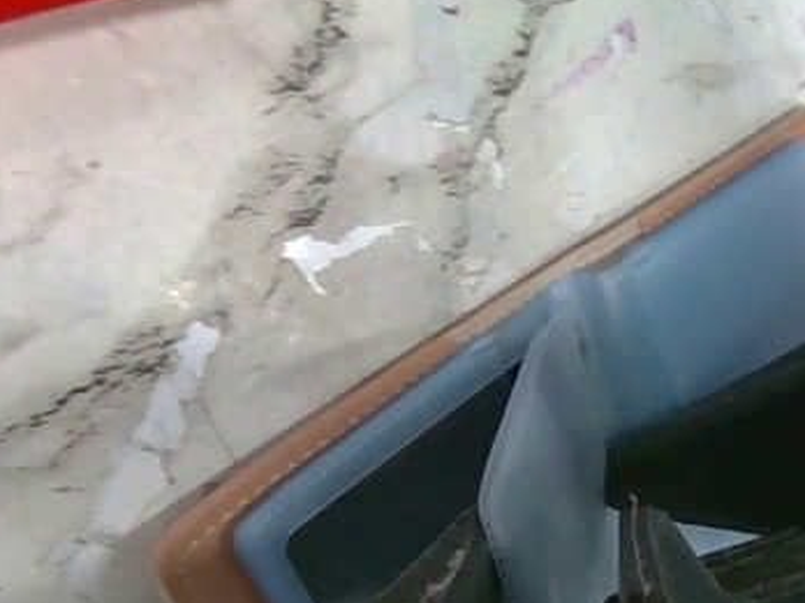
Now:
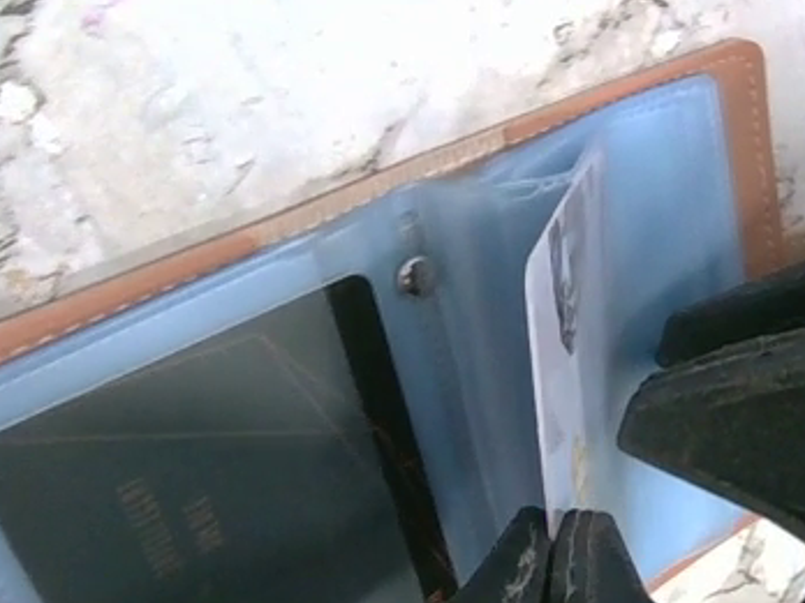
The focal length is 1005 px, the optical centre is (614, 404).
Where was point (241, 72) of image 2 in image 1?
[607, 152]
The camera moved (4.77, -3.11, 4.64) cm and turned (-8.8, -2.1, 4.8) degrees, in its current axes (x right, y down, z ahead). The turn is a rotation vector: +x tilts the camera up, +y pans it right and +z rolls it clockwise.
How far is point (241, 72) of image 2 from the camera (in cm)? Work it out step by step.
Same point in image 1: (607, 152)
Lens distortion: small
Without the rotation = (607, 152) rotated by (8.8, 2.1, -4.8) degrees = (616, -20)
Disparity in x = 616 - 241 = 375 px
Pixels from centre = 616 - 614 = 2 px
Depth = (focal length * move right - pixels from centre * move ahead) / disparity = (1005 * 4.77 - 2 * 4.64) / 375 = (4793.85 - 9.28) / 375 = 4784.57 / 375 = 12.8 cm
